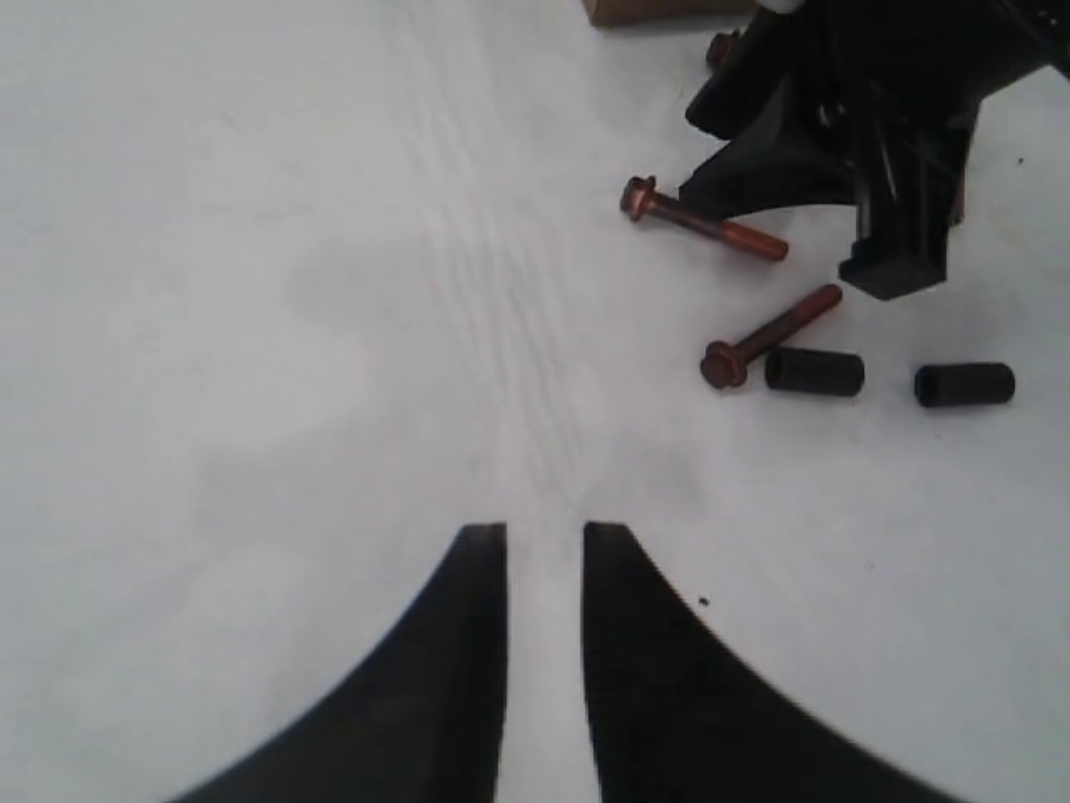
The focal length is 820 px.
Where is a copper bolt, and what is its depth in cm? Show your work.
Pixel: (641, 201)
Edges: (623, 193), (785, 241)
Apparent span = √((785 - 623)² + (241 - 193)²) = 169 px
Real span ≈ 7.3 cm
Depth = focal length × real span / apparent span = 820 × 7.3 / 169 = 35.4 cm
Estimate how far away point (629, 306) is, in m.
0.338
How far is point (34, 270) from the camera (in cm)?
30.4
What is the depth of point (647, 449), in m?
0.317
